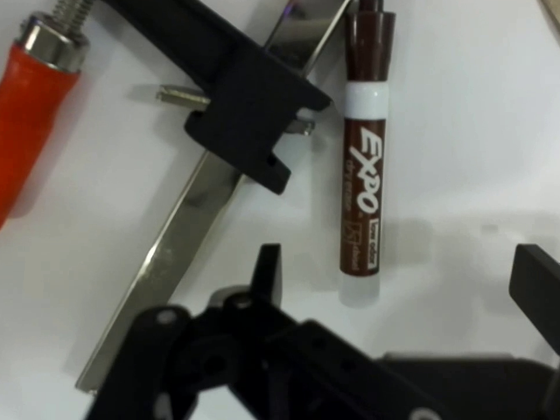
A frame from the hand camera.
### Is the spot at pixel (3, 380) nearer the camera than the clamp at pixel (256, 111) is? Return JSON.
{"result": false}

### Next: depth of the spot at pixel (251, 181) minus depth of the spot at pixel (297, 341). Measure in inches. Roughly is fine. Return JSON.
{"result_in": 3}

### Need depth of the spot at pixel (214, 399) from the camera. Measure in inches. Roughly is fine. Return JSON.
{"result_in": 8}

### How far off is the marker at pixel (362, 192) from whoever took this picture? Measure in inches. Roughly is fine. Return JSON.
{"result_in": 6}

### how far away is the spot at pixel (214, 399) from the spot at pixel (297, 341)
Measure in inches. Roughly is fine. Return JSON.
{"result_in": 5}

